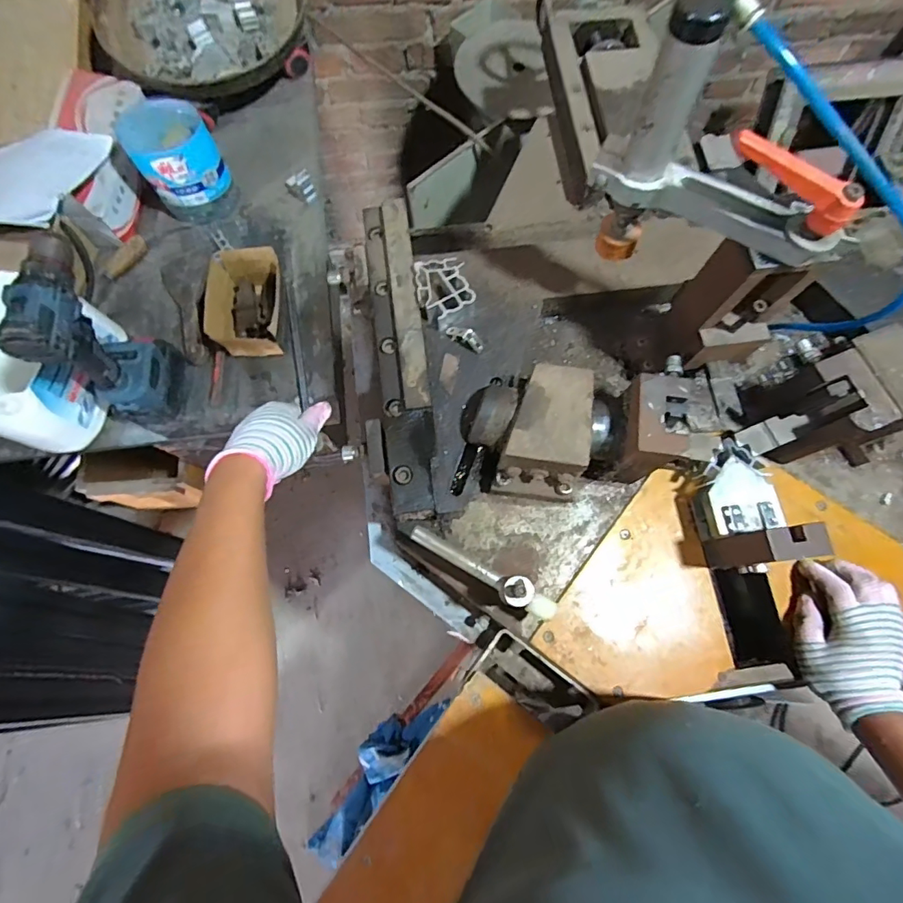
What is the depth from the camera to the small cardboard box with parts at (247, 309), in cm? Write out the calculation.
Opposite edges: (242, 248), (242, 357)
True span across the line of sight ≈ 16.7 cm
Span in the image = 357 − 248 = 109 px
Focal length ≈ 490 px
Distance = focal length × true span ÷ span in the image = 490 × 16.7 ÷ 109 = 75.1 cm
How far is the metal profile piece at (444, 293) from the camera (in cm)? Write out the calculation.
Opposite edges: (443, 257), (443, 320)
True span across the line of sight ≈ 7.3 cm
Span in the image = 320 − 257 = 63 px
Distance = focal length × true span ÷ span in the image = 490 × 7.3 ÷ 63 = 56.8 cm
